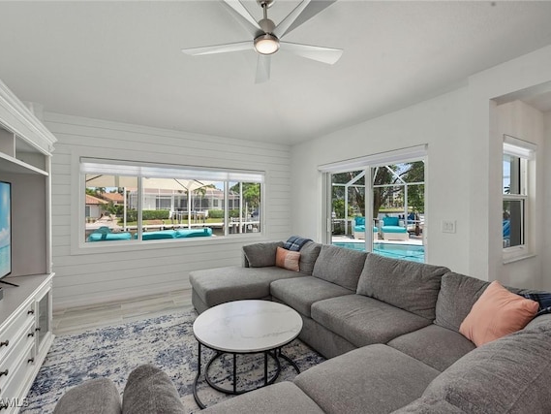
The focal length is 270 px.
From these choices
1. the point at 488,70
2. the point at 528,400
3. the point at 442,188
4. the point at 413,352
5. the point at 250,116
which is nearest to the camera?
the point at 528,400

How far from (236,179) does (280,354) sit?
330cm

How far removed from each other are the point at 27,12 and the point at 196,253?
3.45 m

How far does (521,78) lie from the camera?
228 cm

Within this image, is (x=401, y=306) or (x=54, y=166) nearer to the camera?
(x=401, y=306)

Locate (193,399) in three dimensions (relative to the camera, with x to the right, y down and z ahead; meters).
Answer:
(-0.58, 1.35, 1.86)

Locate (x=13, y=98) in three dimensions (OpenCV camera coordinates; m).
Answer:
(-1.74, -0.72, 1.74)

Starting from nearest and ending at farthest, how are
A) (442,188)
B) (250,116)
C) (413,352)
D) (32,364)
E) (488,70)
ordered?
(413,352) → (32,364) → (488,70) → (442,188) → (250,116)

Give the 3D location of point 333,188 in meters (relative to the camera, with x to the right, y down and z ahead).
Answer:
(1.06, -0.34, 4.87)

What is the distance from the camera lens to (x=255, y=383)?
6.65 feet

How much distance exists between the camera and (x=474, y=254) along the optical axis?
8.60ft

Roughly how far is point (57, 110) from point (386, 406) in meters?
4.50

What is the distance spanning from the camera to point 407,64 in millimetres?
2434

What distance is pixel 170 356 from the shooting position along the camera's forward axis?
2.37 metres

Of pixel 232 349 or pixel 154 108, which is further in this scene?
pixel 154 108

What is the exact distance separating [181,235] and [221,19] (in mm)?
3382

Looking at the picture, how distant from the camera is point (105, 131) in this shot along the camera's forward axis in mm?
3788

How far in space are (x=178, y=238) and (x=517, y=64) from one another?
4.62 m

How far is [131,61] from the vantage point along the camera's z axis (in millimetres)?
2422

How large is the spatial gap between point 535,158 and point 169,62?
4.49 meters

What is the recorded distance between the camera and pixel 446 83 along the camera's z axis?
2.78 metres

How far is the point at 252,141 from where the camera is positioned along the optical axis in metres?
5.01
